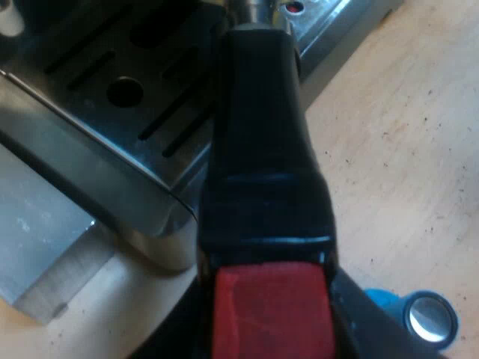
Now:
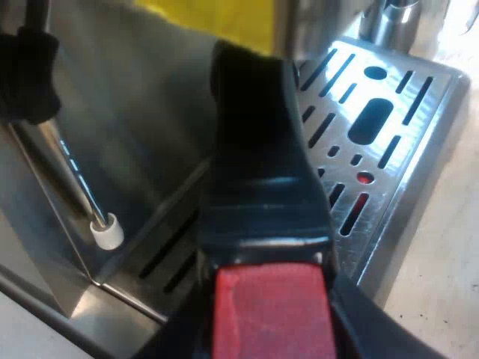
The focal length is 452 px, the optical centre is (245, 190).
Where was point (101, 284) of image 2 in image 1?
[7, 73]
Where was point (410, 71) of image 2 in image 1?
out of view
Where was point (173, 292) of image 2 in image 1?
[76, 90]
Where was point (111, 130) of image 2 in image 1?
out of view
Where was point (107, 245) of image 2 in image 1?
[6, 31]
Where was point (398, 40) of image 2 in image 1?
out of view
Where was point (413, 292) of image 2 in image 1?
[325, 132]
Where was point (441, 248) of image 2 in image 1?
[364, 96]
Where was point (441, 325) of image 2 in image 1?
[341, 163]
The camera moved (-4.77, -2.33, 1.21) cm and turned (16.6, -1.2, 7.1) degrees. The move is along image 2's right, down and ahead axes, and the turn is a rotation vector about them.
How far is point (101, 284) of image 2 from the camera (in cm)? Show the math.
Same point in image 1: (7, 73)
Lens distortion: small
With the camera's turn undone = (7, 73) rotated by (-16.6, 1.2, -7.1) degrees = (20, 235)
Disparity in x = 20 − 101 = -81 px
Pixels from centre = 20 − 245 = -225 px
Depth = (focal length × move right − pixels from centre × move ahead) ÷ disparity = (452 × (-4.77) − (-225) × 1.21) ÷ (-81) = (-2156.04 − (-272.25)) ÷ (-81) = -1883.79 ÷ (-81) = 23.3 cm
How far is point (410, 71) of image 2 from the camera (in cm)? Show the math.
Same point in image 1: out of view, so can't triangulate
Estimated depth ≈ 36.8 cm
